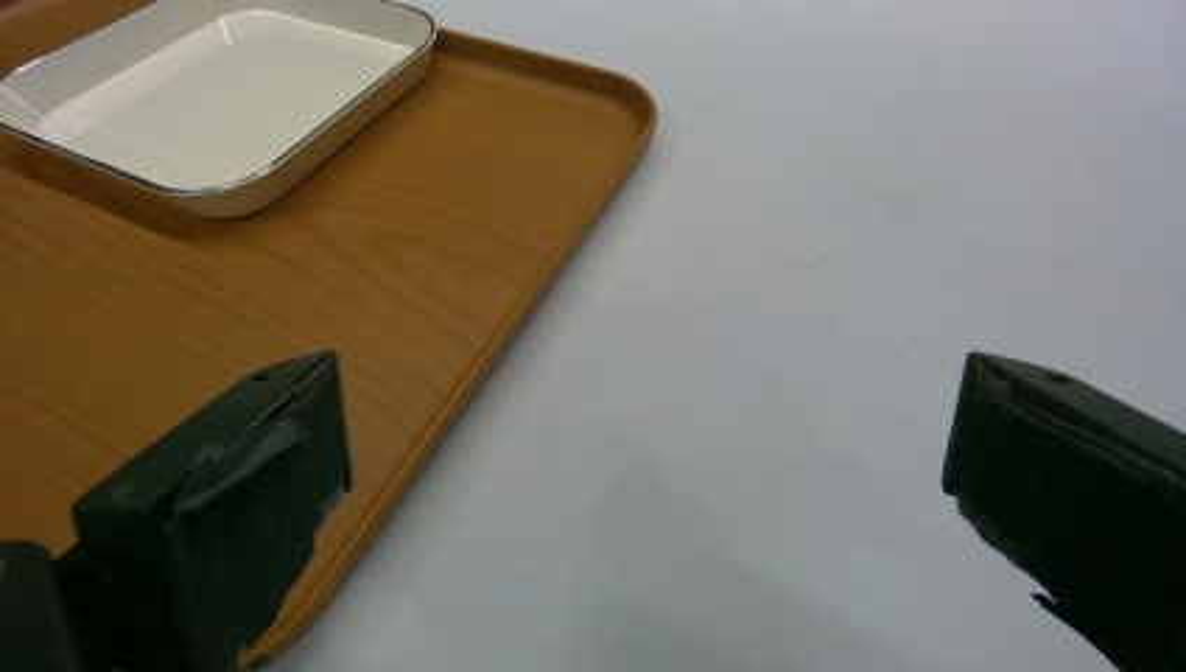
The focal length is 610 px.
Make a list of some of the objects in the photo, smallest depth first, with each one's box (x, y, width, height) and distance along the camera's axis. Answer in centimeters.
1. brown wooden tray: [0, 0, 657, 658], 22.3 cm
2. white enamel tray: [0, 0, 436, 218], 27.9 cm

